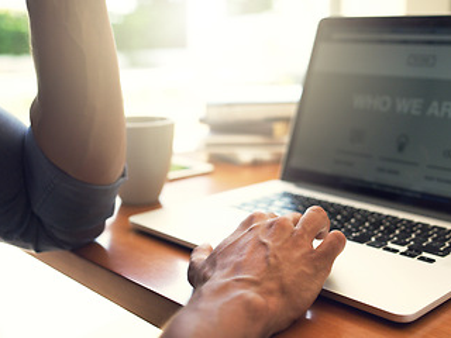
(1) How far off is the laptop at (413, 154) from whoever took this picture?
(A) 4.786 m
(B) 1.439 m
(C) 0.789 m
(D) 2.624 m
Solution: C
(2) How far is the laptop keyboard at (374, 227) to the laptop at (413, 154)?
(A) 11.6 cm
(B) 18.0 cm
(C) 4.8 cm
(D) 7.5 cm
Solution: A
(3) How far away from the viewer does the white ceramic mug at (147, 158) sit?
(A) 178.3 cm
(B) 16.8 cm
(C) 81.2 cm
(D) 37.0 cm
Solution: C
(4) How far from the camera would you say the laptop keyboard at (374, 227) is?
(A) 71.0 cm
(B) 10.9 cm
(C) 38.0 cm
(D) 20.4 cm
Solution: A
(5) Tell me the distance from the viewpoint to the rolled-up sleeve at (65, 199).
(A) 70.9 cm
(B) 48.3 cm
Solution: A
